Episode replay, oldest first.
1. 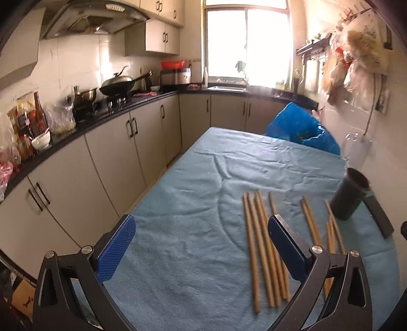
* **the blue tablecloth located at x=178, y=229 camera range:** 10.1 in
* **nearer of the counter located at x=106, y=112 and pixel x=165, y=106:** the counter located at x=106, y=112
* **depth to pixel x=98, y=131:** 28.7 in
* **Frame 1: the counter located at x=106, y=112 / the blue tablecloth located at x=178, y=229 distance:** 37.9 in
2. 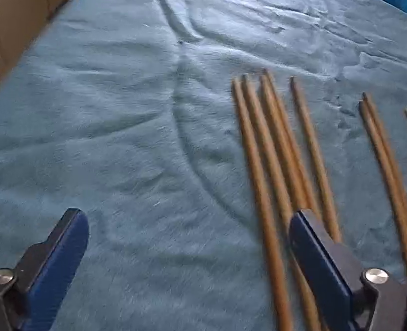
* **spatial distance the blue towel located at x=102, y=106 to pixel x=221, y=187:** 4.3 in
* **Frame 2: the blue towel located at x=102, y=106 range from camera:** 8.9 in
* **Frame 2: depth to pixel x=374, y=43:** 14.7 in
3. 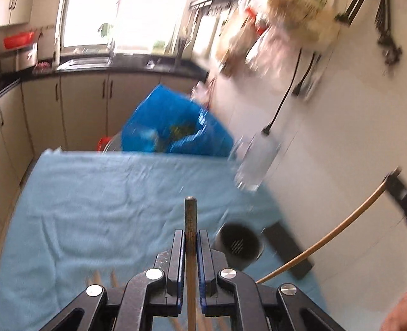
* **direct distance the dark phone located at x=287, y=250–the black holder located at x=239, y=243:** 7.0 in
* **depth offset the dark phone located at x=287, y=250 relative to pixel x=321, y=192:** -4.3 in
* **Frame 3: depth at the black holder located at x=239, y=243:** 13.1 in
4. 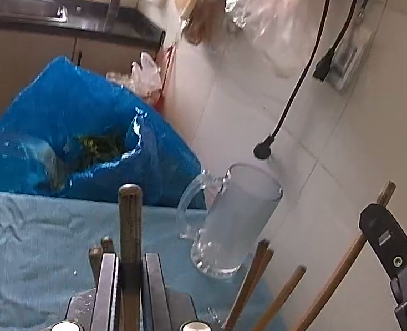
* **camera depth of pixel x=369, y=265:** 18.4 in
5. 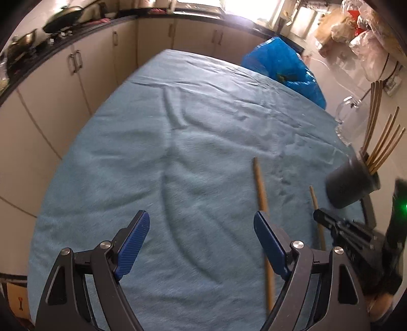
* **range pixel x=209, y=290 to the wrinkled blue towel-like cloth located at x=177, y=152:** 6.4 in
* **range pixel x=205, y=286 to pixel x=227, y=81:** 14.7 in
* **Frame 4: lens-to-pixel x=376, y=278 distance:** 17.8 in
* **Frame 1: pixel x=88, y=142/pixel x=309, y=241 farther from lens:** pixel x=88, y=142
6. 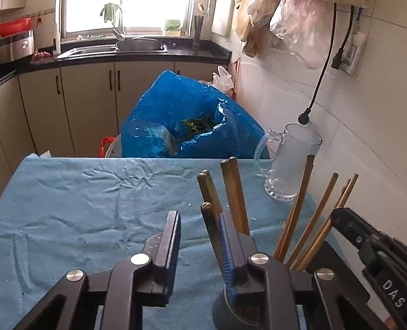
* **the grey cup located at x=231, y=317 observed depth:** 7.4 in
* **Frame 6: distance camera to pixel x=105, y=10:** 45.1 in
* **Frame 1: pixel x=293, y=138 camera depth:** 30.8 in
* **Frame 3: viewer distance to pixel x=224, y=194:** 20.5 in
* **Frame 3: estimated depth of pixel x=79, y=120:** 48.9 in
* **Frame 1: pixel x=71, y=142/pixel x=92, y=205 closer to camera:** pixel x=71, y=142
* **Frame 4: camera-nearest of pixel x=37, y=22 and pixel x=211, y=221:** pixel x=211, y=221
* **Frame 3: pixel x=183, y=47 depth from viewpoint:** 60.7 in
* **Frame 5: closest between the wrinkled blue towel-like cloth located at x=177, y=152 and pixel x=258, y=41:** the wrinkled blue towel-like cloth located at x=177, y=152
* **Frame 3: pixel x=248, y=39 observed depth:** 29.7 in
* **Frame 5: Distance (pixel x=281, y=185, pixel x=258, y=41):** 51.8 in
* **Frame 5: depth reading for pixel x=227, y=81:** 12.4 in
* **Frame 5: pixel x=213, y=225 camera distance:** 6.3 in
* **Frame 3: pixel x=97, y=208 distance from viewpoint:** 14.5 in
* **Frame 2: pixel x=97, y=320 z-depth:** 6.1 in
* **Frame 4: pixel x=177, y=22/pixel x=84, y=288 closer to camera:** pixel x=84, y=288
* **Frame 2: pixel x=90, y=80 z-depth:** 9.3 in
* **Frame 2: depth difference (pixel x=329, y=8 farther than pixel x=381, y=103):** 3.6 in
